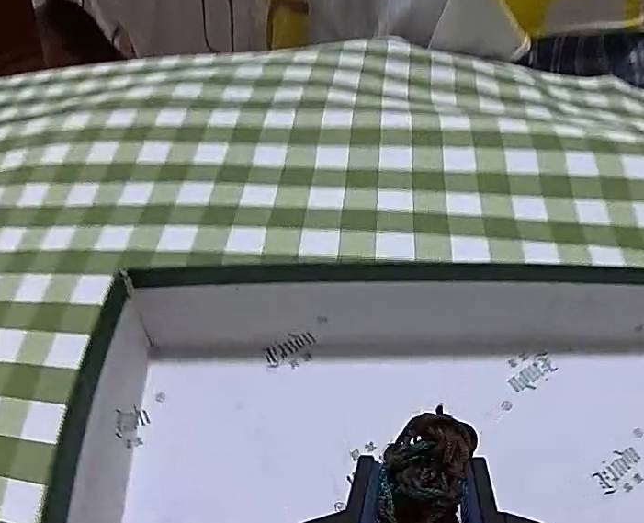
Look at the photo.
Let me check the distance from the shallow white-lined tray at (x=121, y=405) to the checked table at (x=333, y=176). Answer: approx. 137 mm
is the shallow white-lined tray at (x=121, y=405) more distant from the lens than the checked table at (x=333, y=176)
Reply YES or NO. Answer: NO
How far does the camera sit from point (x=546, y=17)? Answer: approx. 401 mm
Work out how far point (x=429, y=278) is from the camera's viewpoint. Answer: approx. 159 mm
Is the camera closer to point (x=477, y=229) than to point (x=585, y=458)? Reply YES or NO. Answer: NO
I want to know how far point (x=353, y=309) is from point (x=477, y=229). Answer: approx. 82 mm
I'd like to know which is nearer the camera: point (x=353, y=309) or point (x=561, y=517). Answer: point (x=561, y=517)
